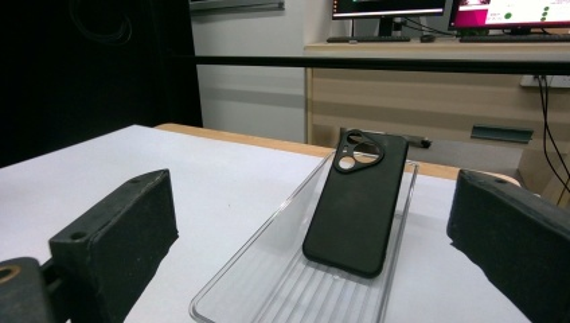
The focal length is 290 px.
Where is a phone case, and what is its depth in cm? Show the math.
Pixel: (356, 202)
Edges: (323, 187), (394, 210)
Size in pixels = sqrt((394 - 323)^2 + (210 - 187)^2) = 75 px
Real size: about 7.5 cm
Distance = focal length * real size / size in pixels = 290 * 7.5 / 75 = 29.0 cm
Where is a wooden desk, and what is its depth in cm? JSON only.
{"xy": [436, 94], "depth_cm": 132.7}
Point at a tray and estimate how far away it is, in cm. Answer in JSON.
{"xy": [269, 283], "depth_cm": 25.2}
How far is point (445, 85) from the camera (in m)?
1.294
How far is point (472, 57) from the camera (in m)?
1.184
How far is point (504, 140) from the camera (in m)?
1.272
